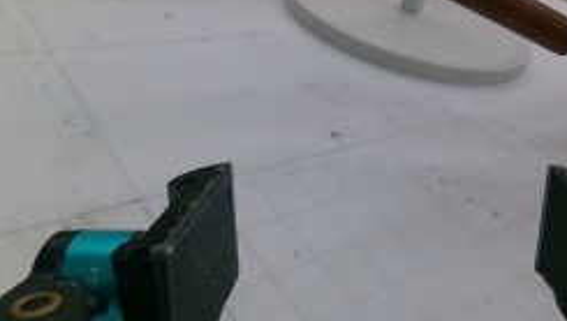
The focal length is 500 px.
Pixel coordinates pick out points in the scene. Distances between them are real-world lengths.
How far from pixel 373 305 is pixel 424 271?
31 millimetres

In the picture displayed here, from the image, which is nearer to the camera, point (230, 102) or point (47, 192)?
point (47, 192)

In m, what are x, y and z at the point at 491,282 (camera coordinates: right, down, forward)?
(0.084, 0.050, 0.194)

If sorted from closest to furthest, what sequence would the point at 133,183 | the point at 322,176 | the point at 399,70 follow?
the point at 133,183, the point at 322,176, the point at 399,70

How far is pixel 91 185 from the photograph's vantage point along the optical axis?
20.5 centimetres

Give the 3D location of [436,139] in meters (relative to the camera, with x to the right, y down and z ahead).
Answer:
(0.087, -0.012, 0.277)

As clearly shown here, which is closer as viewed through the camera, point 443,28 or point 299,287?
point 299,287

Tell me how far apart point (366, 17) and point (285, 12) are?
0.06 m

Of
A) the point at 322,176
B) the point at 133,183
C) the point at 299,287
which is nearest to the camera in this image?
the point at 299,287

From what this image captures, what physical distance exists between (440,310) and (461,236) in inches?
1.83

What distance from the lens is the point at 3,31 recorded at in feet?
0.95

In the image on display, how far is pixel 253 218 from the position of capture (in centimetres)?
20.4

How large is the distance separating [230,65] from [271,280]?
0.16m

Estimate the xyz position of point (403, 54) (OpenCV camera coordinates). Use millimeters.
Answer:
(82, -72, 335)

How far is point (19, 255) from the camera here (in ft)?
0.57

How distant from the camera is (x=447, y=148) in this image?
0.27m

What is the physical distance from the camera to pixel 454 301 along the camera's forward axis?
18.4cm

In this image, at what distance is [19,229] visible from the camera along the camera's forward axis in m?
0.18

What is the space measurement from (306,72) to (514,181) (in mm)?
139

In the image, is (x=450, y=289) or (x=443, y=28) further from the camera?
(x=443, y=28)

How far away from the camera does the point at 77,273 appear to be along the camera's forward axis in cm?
7.8

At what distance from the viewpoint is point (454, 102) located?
1.043 feet

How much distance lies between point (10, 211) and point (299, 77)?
6.83 inches
